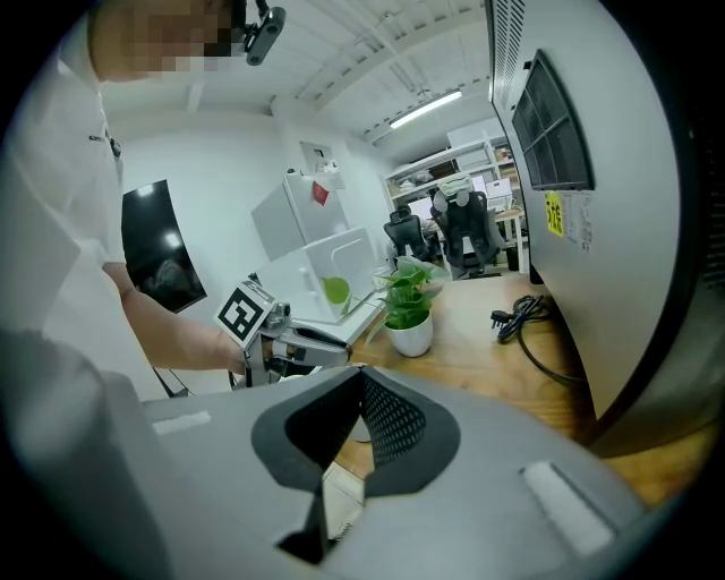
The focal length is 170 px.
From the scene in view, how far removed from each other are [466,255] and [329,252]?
145.2 cm

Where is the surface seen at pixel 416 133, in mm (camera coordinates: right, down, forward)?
(1073, -3142, 2700)

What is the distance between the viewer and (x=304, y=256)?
0.45 m

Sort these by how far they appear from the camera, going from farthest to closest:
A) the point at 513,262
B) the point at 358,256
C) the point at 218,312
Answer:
the point at 513,262 → the point at 358,256 → the point at 218,312

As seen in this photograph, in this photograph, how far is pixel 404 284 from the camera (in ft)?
0.92

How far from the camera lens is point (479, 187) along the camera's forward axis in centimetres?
180.4

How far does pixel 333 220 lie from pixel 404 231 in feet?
3.87

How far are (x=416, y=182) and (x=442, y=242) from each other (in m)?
2.19

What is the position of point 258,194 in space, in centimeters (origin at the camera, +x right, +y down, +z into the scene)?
(-92.6, -82.5, 126.8)

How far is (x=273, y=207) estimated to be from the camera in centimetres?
107.8

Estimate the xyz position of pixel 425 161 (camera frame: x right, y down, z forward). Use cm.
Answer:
(107.0, -218.3, 247.8)

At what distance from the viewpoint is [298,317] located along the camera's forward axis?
24.97 inches

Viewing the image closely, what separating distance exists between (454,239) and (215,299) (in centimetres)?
203.1

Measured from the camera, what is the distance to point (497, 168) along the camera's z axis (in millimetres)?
1788

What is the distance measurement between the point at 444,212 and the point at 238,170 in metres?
1.84

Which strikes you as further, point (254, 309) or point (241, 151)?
point (241, 151)

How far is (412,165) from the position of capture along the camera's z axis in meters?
2.64

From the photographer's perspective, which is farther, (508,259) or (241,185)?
(508,259)

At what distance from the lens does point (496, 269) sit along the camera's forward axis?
1.84m

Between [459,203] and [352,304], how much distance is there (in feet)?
3.98

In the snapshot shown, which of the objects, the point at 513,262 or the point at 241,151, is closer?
the point at 241,151

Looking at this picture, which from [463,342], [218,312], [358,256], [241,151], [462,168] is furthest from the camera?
[462,168]

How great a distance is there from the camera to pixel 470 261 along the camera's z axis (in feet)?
4.69
